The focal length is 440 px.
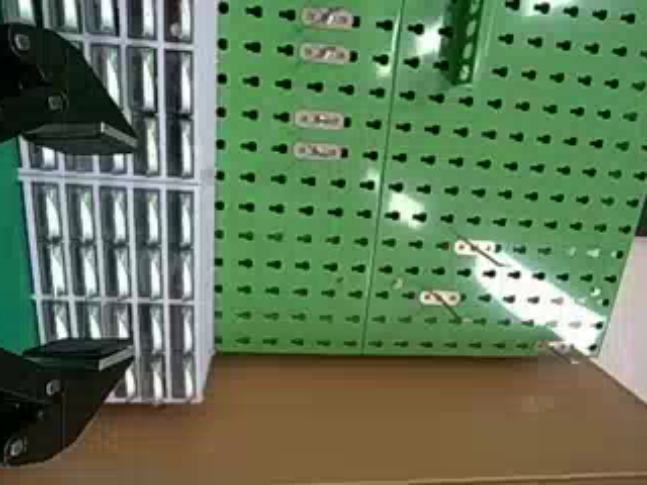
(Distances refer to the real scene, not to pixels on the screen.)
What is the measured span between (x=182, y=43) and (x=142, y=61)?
0.05 m

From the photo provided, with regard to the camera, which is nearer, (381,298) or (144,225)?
(144,225)

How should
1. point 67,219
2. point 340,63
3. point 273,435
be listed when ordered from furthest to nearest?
point 340,63 → point 273,435 → point 67,219

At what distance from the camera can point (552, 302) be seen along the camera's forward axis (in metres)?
0.87

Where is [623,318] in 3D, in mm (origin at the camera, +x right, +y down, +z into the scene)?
(727, 184, 1048)

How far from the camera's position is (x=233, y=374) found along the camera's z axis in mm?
790

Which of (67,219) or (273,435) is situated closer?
(67,219)

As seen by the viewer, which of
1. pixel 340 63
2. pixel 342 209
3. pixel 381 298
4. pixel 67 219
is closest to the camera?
pixel 67 219

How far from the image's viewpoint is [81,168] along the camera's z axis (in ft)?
1.86

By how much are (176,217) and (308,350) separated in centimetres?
38.8

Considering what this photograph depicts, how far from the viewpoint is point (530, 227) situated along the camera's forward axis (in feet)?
2.67

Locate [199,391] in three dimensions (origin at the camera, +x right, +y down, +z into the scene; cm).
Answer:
(-19.0, 22.7, 66.1)

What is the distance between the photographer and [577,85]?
74.7 centimetres

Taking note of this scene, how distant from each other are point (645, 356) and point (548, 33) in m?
0.86

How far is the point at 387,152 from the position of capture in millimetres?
752

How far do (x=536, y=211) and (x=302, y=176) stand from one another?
0.44 m

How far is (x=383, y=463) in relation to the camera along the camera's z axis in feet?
2.00

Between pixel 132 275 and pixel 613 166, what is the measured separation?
838mm

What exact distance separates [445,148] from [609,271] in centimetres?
42.8

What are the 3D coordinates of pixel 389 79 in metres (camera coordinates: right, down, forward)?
(0.108, -0.267, 0.718)

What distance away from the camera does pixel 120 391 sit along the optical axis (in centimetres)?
65.3

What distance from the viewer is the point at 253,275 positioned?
31.25 inches

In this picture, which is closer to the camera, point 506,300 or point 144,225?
point 144,225
